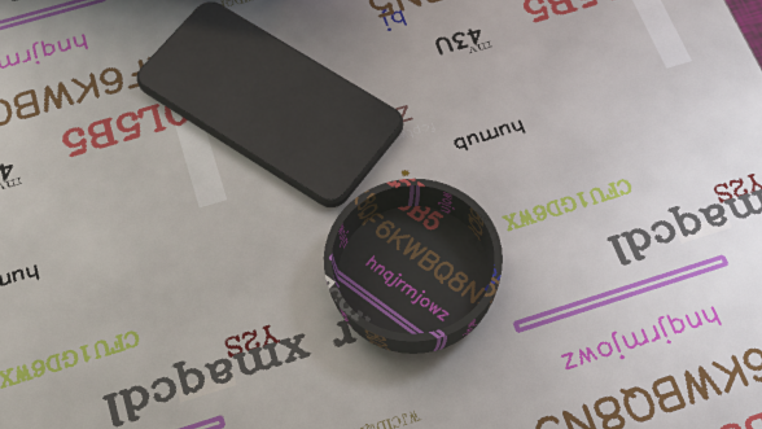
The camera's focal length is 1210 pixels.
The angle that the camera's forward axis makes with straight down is 27 deg.
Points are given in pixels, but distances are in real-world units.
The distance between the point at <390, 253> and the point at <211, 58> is 171 millimeters.
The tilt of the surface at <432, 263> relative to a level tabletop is 0 deg.
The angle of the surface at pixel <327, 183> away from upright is 90 deg.
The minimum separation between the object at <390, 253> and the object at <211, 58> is 14 millimeters.
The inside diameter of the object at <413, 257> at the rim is 90 millimeters.
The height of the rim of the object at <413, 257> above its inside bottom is 22 millimeters.
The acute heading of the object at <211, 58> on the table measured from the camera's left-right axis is 36 deg.
